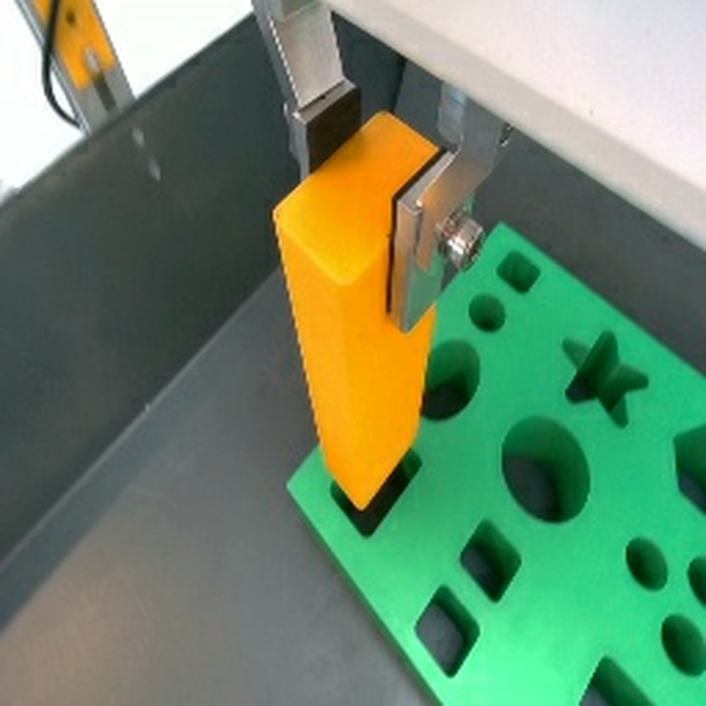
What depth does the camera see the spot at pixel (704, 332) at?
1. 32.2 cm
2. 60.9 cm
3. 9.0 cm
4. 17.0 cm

1.

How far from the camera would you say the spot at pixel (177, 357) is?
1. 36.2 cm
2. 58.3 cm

1.

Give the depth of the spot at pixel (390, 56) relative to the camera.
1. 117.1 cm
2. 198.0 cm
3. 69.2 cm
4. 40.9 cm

4.

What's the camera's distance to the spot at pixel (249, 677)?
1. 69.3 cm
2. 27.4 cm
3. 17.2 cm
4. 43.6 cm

2.

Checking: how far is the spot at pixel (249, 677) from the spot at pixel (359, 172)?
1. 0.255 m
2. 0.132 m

1.

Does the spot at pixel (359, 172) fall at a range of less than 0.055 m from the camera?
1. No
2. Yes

1.

